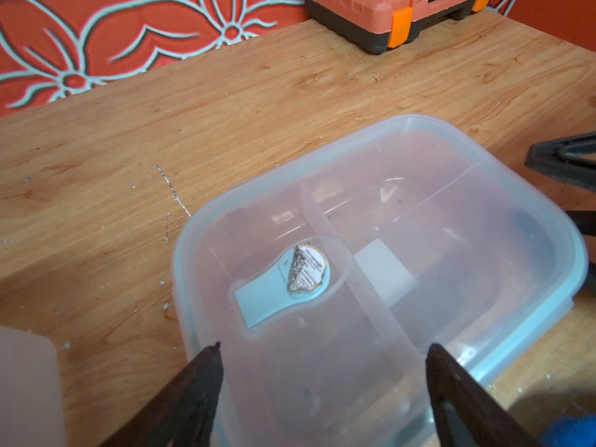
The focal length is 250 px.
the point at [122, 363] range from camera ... 18 centimetres
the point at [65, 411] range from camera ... 17 centimetres
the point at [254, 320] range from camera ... 17 centimetres
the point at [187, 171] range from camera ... 26 centimetres
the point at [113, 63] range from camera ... 38 centimetres
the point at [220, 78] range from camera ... 34 centimetres
